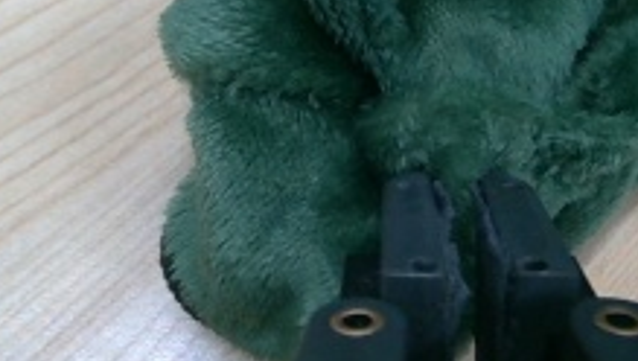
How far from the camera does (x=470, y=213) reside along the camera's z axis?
0.093 m

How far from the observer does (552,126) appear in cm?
10.1

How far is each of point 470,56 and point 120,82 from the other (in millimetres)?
93

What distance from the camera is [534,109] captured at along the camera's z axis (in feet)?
0.334

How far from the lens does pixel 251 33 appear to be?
0.100 metres

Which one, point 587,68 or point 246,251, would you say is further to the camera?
point 587,68

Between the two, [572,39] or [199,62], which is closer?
[199,62]

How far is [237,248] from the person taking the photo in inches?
3.87

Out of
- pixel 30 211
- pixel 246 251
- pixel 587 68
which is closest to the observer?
pixel 246 251

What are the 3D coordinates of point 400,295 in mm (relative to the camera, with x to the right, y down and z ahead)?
(10, 14, 76)

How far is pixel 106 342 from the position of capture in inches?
5.33

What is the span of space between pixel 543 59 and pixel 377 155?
3.6 centimetres

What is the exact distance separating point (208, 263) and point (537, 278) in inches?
2.07

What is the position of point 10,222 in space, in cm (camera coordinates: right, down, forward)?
(-6.7, 0.9, 14.5)

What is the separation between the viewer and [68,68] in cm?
16.1

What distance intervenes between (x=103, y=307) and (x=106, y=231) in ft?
0.055

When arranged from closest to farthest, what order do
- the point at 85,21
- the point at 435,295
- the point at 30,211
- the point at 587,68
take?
the point at 435,295, the point at 587,68, the point at 30,211, the point at 85,21

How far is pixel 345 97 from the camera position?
0.106m

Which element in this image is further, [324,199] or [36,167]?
[36,167]

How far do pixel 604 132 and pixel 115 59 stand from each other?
0.384 feet

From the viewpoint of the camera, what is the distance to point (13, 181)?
0.489 ft

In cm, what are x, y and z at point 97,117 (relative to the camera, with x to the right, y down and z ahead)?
(-5.2, -1.5, 15.6)
